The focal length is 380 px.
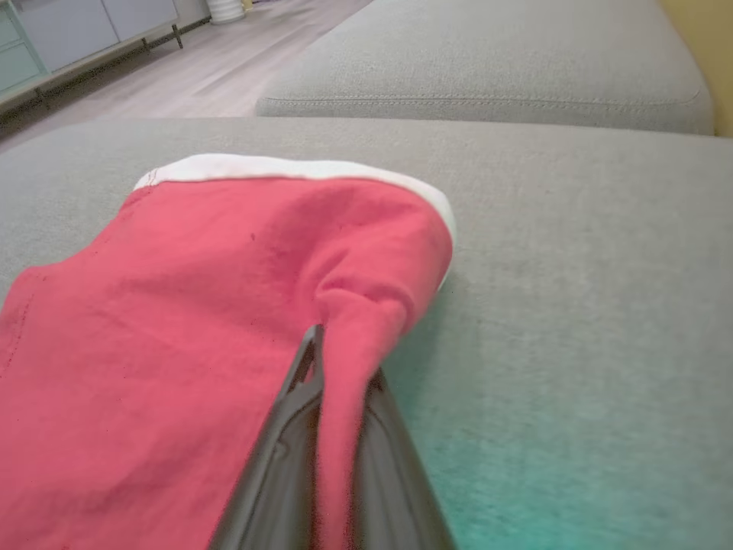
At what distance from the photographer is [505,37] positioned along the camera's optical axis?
0.483 meters

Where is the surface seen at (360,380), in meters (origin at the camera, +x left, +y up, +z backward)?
(0.001, -0.021, -0.074)

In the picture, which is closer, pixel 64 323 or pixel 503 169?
pixel 64 323

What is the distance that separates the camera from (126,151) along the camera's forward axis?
0.319m

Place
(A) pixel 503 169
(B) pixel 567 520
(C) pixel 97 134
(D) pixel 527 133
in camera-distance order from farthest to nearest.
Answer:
(C) pixel 97 134
(D) pixel 527 133
(A) pixel 503 169
(B) pixel 567 520

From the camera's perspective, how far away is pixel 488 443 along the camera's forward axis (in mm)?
109

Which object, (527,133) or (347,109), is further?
(347,109)

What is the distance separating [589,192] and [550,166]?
0.107 ft

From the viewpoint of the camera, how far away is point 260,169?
0.148 metres

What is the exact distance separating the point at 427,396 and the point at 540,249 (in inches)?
3.38

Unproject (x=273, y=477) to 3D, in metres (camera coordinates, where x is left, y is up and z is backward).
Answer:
(0.015, -0.033, -0.057)

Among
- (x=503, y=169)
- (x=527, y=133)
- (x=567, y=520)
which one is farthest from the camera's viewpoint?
(x=527, y=133)

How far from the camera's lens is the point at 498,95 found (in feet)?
1.409

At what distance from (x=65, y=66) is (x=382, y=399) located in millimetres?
2572

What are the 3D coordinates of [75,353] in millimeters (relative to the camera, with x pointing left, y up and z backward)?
(91, -24, -107)

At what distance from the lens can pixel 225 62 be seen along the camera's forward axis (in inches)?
81.66

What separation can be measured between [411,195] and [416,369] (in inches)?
2.26

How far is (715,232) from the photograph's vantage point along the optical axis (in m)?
0.169

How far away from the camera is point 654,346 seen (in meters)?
0.129

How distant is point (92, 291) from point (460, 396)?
126 millimetres

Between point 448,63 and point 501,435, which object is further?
point 448,63

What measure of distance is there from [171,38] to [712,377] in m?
3.483

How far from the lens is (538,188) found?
20.4 cm
